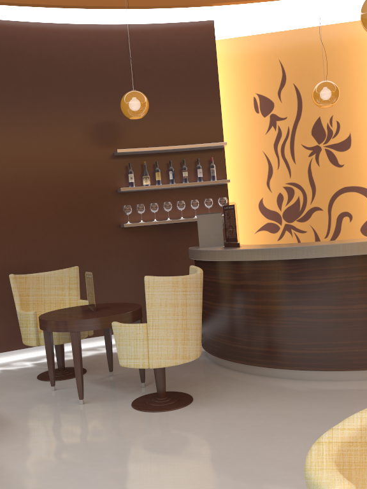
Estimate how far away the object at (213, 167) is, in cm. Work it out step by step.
Opposite edges: (212, 157), (213, 181)
Actual size ≈ 29.1 cm
Size in pixels = √((213 − 212)² + (181 − 157)²) = 24 px
Focal length ≈ 570 px
Distance = focal length × actual size ÷ size in pixels = 570 × 29.1 ÷ 24 = 691.1 cm
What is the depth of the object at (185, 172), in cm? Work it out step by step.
Opposite edges: (184, 159), (185, 183)
Actual size ≈ 29.1 cm
Size in pixels = √((185 − 184)² + (183 − 159)²) = 24 px
Distance = focal length × actual size ÷ size in pixels = 570 × 29.1 ÷ 24 = 691.1 cm
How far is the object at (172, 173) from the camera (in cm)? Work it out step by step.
Opposite edges: (170, 160), (172, 184)
Actual size ≈ 29.0 cm
Size in pixels = √((172 − 170)² + (184 − 160)²) = 24 px
Distance = focal length × actual size ÷ size in pixels = 570 × 29.0 ÷ 24 = 688.8 cm
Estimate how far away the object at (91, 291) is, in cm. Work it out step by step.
Opposite edges: (88, 271), (92, 310)
Actual size ≈ 33.7 cm
Size in pixels = √((92 − 88)² + (310 − 271)²) = 39 px
Distance = focal length × actual size ÷ size in pixels = 570 × 33.7 ÷ 39 = 492.5 cm
